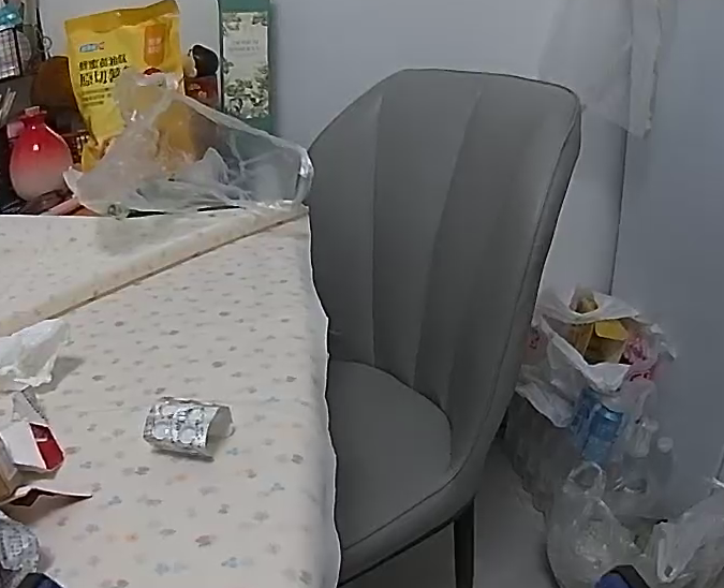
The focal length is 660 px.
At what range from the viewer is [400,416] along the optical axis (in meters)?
0.91

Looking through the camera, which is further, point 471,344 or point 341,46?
point 341,46

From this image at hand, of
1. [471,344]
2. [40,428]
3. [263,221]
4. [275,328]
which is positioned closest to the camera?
[40,428]

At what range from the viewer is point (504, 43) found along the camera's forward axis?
3.989 ft

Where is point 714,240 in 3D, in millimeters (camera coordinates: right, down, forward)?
(623, -111, 1050)

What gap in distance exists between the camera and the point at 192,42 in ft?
3.72

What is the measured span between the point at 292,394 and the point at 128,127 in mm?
343

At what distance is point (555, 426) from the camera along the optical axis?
4.089 feet

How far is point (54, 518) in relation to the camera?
0.31 metres

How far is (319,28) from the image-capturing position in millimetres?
1160

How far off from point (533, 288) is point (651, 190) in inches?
26.20

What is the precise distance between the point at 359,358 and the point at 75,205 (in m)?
0.50

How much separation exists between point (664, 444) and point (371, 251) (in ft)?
2.33

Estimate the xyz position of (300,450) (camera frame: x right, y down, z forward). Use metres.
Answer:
(-0.035, 0.090, 0.374)

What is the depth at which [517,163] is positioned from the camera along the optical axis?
2.553 ft

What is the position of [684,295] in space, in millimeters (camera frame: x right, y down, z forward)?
(618, -13, 1160)

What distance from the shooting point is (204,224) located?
71.3 cm

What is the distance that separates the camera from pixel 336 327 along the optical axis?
1.05m

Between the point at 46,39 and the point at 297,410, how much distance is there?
3.392 feet

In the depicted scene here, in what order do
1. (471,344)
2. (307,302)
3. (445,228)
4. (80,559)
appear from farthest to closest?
(445,228) → (471,344) → (307,302) → (80,559)

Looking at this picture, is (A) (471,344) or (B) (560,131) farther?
(A) (471,344)

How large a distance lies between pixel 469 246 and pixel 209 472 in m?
0.59
